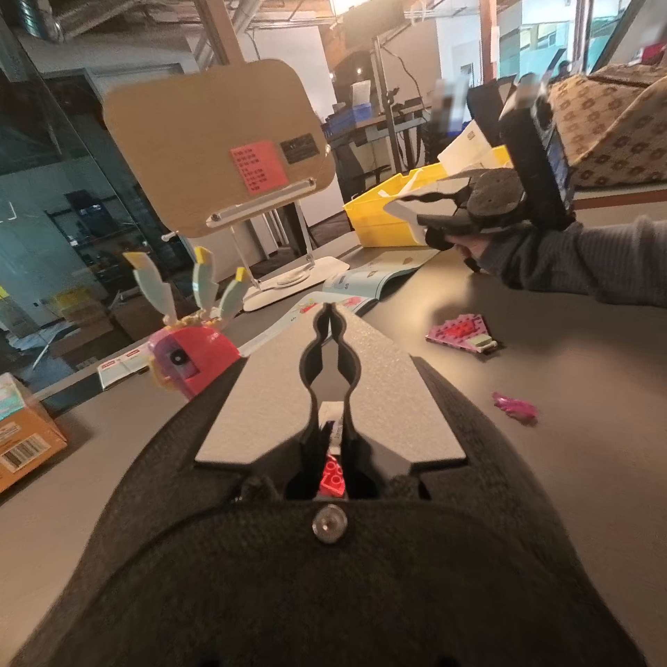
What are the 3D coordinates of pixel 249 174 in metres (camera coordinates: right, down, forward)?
(-0.150, -0.284, 0.502)

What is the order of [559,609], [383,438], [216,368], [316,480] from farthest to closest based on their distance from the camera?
[316,480], [216,368], [383,438], [559,609]

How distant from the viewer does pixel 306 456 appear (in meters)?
0.072

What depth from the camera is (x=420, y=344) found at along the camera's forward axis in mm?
287

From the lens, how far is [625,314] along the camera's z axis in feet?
0.771

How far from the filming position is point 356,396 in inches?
3.20

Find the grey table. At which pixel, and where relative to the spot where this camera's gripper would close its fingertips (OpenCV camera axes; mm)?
(598, 486), offset (135, 93, -9)

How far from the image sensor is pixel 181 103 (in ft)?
1.500

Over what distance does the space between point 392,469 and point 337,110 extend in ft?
9.122

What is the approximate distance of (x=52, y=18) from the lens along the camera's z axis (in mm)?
2145

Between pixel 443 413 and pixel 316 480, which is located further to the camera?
pixel 316 480

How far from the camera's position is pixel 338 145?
228.9cm

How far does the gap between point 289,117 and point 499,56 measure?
6.720 m

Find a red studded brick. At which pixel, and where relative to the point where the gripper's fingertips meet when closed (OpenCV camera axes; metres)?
[332,476], offset (-0.001, 0.111, 0.035)

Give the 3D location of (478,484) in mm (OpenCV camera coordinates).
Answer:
(31, 32, 60)

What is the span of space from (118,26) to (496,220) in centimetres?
456.9

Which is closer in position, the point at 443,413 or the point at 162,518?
the point at 162,518

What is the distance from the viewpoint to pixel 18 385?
1.298 ft
